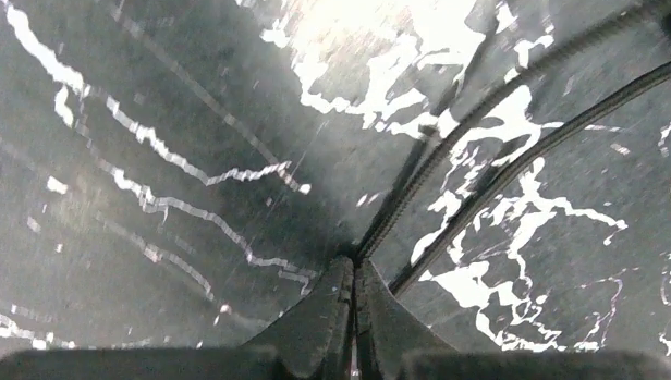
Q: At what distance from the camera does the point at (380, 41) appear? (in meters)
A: 0.113
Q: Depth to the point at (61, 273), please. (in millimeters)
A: 125
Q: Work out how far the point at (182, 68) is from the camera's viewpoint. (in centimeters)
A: 10.4
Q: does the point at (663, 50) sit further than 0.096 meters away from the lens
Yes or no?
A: yes
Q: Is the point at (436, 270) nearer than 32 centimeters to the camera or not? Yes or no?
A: yes
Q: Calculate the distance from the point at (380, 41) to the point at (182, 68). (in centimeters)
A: 4.5
